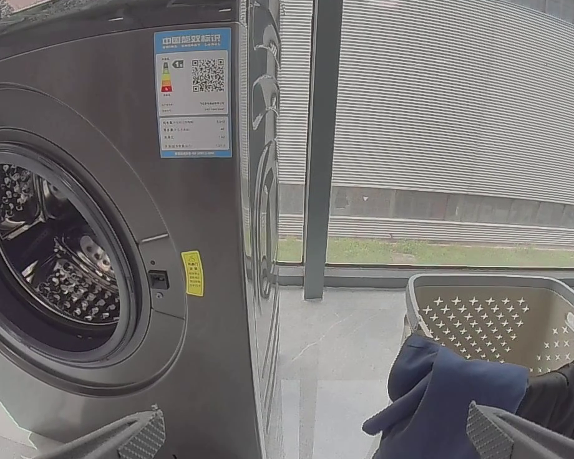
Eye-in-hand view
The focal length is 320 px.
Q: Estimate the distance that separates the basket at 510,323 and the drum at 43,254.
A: Around 101.4 cm, point to point.
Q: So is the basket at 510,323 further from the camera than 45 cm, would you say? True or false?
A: True.
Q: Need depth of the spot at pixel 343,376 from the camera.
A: 78.2 cm, roughly.
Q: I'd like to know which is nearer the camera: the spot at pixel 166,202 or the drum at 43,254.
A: Pretty sure it's the spot at pixel 166,202.
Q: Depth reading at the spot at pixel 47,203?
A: 65.8 cm, roughly.
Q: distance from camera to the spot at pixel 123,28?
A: Around 24.1 cm.
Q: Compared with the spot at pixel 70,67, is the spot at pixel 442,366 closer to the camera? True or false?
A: False.
